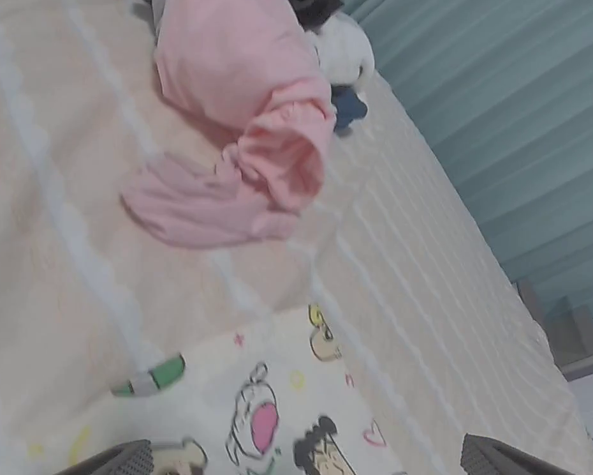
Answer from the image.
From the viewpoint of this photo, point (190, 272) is 19.3cm away.
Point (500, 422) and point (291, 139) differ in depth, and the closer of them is point (291, 139).
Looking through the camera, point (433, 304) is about 43.7cm away.
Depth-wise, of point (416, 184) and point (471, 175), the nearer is point (416, 184).
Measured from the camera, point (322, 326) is 22.8cm away.
